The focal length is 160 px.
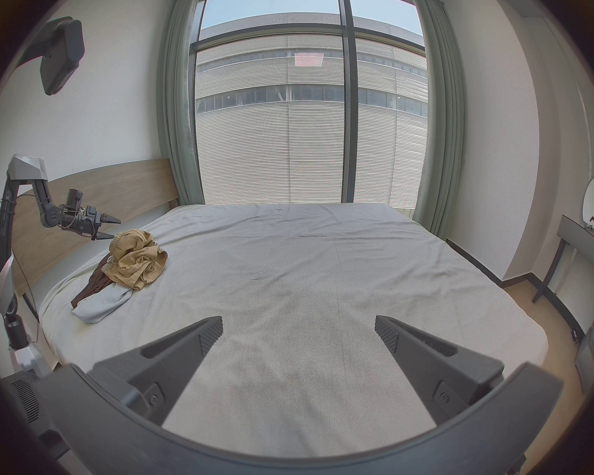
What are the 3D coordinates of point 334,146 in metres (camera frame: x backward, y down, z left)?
(-1.332, -0.803, -0.331)

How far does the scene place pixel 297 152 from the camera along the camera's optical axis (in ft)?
4.447

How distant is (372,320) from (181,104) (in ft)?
6.096

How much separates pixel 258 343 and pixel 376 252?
0.546 meters

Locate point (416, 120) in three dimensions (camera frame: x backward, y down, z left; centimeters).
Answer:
(-107.3, -105.2, -107.9)

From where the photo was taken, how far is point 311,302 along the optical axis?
1.346 ft

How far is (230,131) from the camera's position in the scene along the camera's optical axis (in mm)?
1268

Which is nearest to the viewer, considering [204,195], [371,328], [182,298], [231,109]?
[371,328]

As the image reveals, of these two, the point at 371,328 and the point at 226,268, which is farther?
the point at 226,268

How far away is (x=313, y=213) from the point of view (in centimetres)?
110.0

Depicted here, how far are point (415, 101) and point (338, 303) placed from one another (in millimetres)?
1799

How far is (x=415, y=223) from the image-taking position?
3.106 ft

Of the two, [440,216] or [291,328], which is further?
[440,216]

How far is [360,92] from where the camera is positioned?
1.044m

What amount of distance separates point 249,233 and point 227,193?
88.9 centimetres

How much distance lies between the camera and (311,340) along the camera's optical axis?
0.312 metres

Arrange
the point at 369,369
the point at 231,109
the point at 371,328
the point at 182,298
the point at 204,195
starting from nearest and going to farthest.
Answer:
the point at 369,369 → the point at 371,328 → the point at 182,298 → the point at 231,109 → the point at 204,195

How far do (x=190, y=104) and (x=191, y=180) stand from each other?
2.406 ft

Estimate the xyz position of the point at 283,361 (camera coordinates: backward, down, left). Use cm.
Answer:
(-27.3, 24.0, 2.6)

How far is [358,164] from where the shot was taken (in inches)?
50.89

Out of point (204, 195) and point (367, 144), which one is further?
point (204, 195)

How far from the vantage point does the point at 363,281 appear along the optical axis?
0.474 meters

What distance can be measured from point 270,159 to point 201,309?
132.6 cm
